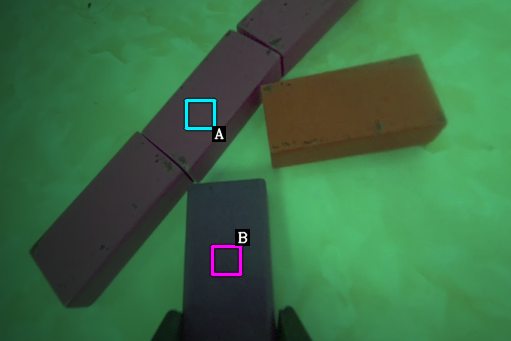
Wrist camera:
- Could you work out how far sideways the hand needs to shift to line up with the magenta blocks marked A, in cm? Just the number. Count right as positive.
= -1.2
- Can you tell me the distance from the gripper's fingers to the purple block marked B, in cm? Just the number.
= 2.1
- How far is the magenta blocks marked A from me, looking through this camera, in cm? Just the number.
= 12.0
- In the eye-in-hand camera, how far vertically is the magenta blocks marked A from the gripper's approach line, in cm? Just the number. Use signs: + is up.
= 4.9
